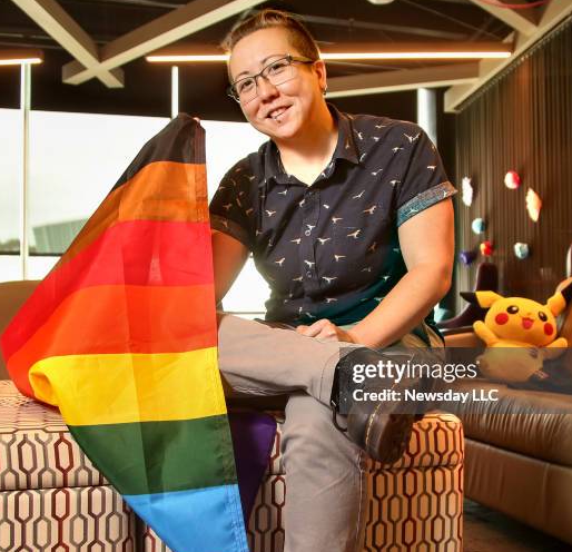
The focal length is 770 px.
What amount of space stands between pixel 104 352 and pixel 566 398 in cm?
162

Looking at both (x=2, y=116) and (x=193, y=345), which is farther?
(x=2, y=116)

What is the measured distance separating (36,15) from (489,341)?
4.51 m

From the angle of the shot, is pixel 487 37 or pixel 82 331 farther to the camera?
pixel 487 37

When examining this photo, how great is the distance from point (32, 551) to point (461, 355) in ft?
5.04

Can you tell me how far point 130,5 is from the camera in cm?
806

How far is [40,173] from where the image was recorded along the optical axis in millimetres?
8777

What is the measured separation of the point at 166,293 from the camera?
4.90ft

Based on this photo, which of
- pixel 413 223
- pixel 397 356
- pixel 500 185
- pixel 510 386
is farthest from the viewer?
pixel 500 185

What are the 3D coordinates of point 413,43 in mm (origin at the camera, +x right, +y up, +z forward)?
(1089, 1984, 6553)

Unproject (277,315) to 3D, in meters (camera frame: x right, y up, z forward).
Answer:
(-0.02, -0.09, 1.78)

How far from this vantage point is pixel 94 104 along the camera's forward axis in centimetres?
869

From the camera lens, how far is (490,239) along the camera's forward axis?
813cm

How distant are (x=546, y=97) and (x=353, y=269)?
5782 millimetres

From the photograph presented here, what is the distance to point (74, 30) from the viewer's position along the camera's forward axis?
6437 mm

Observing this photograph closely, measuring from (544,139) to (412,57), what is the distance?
1.42 meters

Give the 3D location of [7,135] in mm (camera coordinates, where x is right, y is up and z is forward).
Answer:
(-3154, 1593, 8630)

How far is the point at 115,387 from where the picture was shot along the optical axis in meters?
1.38

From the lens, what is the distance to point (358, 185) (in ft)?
5.58

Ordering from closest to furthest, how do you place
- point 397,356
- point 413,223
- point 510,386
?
point 397,356 → point 413,223 → point 510,386

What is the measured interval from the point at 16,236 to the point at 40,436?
25.8 ft

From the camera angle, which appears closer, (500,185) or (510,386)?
(510,386)

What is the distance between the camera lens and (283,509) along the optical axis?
142cm
